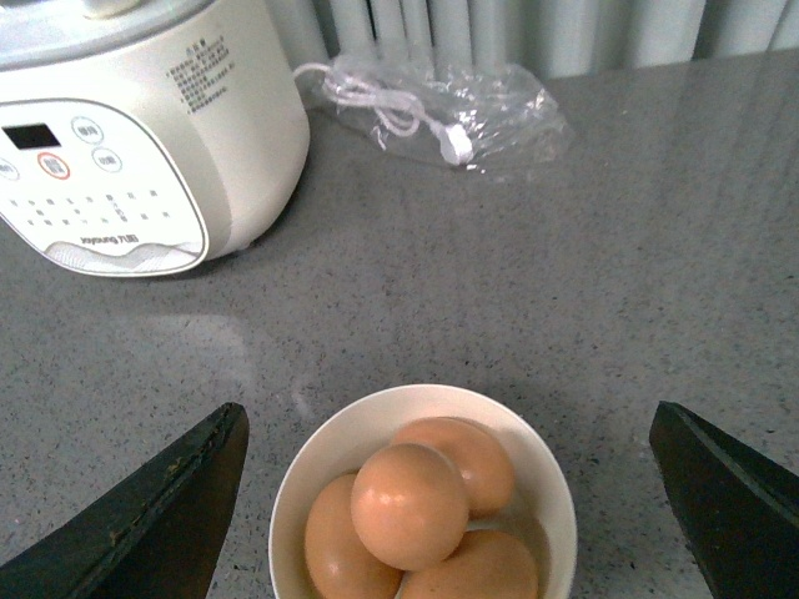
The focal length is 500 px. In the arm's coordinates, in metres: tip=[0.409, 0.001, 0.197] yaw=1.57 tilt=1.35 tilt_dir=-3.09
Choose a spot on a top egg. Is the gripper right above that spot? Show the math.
Top egg: pixel (407, 503)
Going straight down, the gripper lands at: (479, 589)
Gap right in the picture ≈ -0.018 m
Gap up in the picture ≈ 0.015 m
Picture right, in the arm's axes = (cos(yaw), sin(yaw)) = (cos(1.57), sin(1.57)) = (0.001, 1.000)
Picture up, in the arm's axes = (-sin(yaw), cos(yaw)) = (-1.000, 0.001)
Move = gap right × picture right + gap up × picture up = -0.018 × (0.001, 1.000) + 0.015 × (-1.000, 0.001) = (-0.015, -0.018) m
New position = tip + move = (0.409, 0.001) + (-0.015, -0.018) = (0.394, -0.017) m
Length of the move = √((-0.015)² + (-0.018)²) = 0.023 m
Lined up (within 0.02 m)? 0.023 ≥ 0.02, so no
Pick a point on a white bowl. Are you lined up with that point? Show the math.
White bowl: pixel (326, 453)
Going straight down, the gripper lands at: (479, 589)
Gap right in the picture ≈ -0.061 m
Gap up in the picture ≈ 0.057 m
Picture right, in the arm's axes = (cos(yaw), sin(yaw)) = (cos(1.57), sin(1.57)) = (0.001, 1.000)
Picture up, in the arm's axes = (-sin(yaw), cos(yaw)) = (-1.000, 0.001)
Move = gap right × picture right + gap up × picture up = -0.061 × (0.001, 1.000) + 0.057 × (-1.000, 0.001) = (-0.057, -0.061) m
New position = tip + move = (0.409, 0.001) + (-0.057, -0.061) = (0.352, -0.060) m
Length of the move = √((-0.057)² + (-0.061)²) = 0.083 m
Lined up (within 0.02 m)? 0.083 ≥ 0.02, so no
